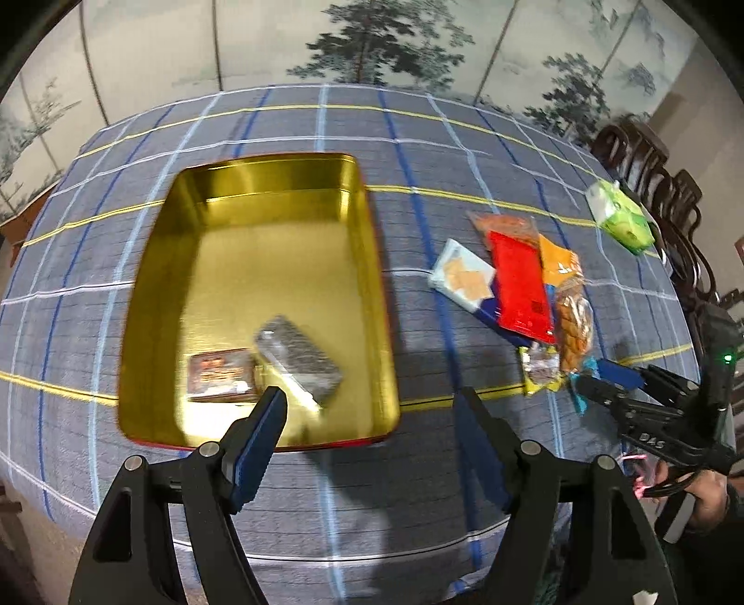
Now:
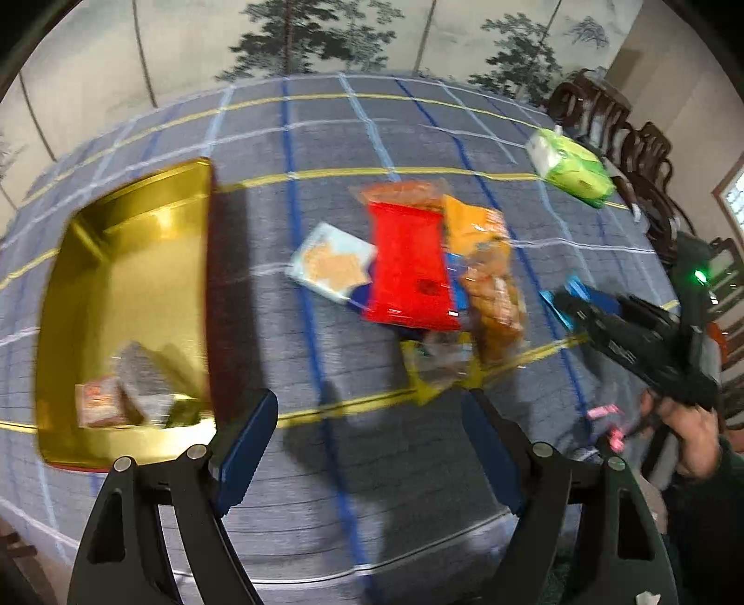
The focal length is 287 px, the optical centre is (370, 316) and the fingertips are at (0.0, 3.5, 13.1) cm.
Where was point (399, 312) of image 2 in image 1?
[520, 324]
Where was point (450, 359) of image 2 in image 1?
[547, 365]
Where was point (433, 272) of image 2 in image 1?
[539, 296]
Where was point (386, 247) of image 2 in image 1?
[504, 270]
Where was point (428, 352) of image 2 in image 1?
[532, 358]
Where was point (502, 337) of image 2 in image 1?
[579, 352]
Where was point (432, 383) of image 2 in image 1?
[536, 381]
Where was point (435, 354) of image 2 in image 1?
[539, 359]
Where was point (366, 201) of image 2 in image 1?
[483, 228]
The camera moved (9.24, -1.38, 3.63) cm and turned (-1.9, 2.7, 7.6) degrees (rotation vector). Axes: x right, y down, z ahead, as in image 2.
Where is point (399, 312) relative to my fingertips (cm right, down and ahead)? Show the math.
In image 1: (520, 324)
Lens distortion: too large to triangulate
Depth ~ 17.6 cm
Right of the camera = (x - centre x) * depth / focal length = (399 - 370) * 17.6 / 287 = 1.8 cm
Down from the camera = (y - centre y) * depth / focal length = (312 - 316) * 17.6 / 287 = -0.2 cm
Offset = (right, down, depth) - fingertips = (1.8, -0.2, 17.6) - (0.0, 3.5, 13.1) = (1.8, -3.7, 4.5) cm
If I closed now, would that point be between the fingertips? no
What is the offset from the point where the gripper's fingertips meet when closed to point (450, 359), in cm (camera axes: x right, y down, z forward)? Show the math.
In image 1: (547, 365)
Lens distortion: too large to triangulate
Depth ~ 17.9 cm
Right of the camera ~ 5.2 cm
Down from the camera ~ 2.8 cm
Offset = (right, down, depth) - fingertips = (5.2, 2.8, 17.9) - (0.0, 3.5, 13.1) = (5.2, -0.7, 4.8) cm
If I closed now, would that point be between the fingertips? no
